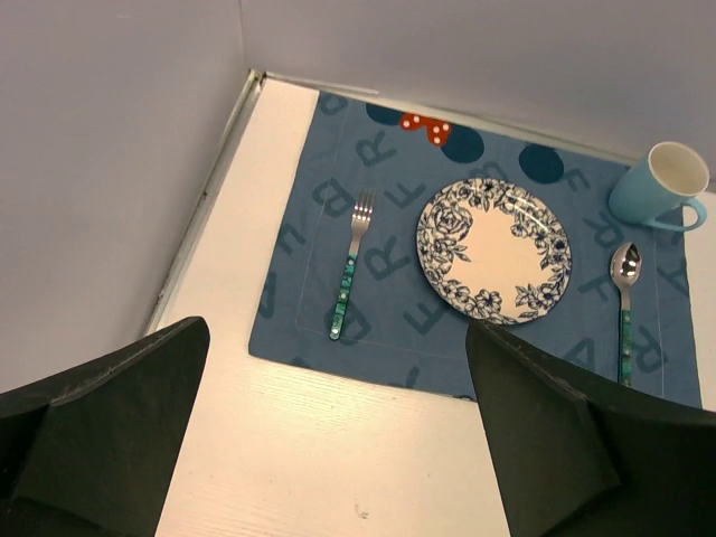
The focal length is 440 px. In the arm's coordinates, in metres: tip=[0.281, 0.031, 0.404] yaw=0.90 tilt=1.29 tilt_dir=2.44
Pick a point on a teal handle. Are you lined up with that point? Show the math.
Teal handle: pixel (349, 269)
Spot straight below the gripper: (315, 423)
Offset right in the image ≈ 0.037 m
Offset up in the image ≈ 0.191 m
Image right, in the arm's axes = (cos(yaw), sin(yaw)) = (cos(0.90), sin(0.90)) = (0.622, 0.783)
Image up, in the arm's axes = (-sin(yaw), cos(yaw)) = (-0.783, 0.622)
Move = offset right × image right + offset up × image up = 0.037 × (0.622, 0.783) + 0.191 × (-0.783, 0.622) = (-0.127, 0.148) m
Goal = tip + move = (0.281, 0.031) + (-0.127, 0.148) = (0.154, 0.179) m
Length of the move = √((-0.127)² + 0.148²) = 0.195 m
Lined up (within 0.02 m)? 0.195 ≥ 0.02, so no
